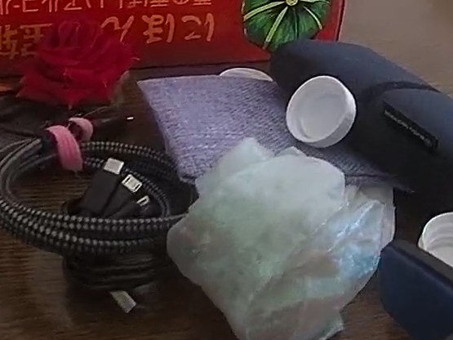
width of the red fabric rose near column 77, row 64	4.4 cm
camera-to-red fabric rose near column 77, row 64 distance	28.6 cm
